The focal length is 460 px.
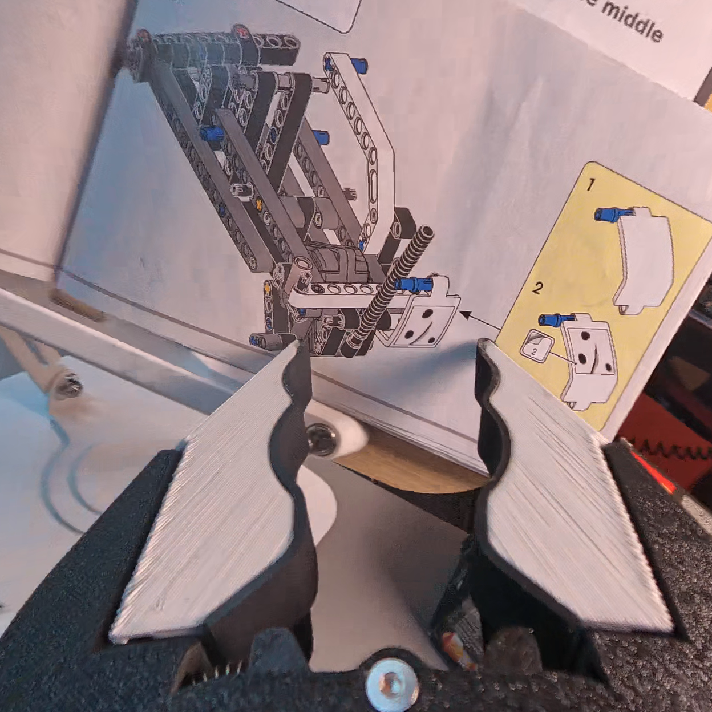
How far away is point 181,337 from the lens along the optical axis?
0.474 feet

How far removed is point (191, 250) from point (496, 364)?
0.303ft

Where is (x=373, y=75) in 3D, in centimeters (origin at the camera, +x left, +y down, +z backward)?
(-0.6, -7.6, -13.3)

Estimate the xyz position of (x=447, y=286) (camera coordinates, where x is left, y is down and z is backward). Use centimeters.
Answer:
(-3.0, -2.1, -14.4)

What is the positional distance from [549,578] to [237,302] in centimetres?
11.3

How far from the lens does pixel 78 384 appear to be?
30.9cm

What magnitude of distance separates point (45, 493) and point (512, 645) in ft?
0.957

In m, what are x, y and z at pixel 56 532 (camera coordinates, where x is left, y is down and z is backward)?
(0.159, 0.096, -0.256)

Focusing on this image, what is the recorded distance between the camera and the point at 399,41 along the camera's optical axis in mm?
131

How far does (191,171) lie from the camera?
0.461 feet

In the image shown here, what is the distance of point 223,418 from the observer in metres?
0.102

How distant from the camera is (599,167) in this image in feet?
0.447

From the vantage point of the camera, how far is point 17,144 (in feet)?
0.480

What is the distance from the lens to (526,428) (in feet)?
0.307

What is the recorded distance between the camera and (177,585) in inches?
2.62

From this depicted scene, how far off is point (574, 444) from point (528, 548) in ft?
0.099
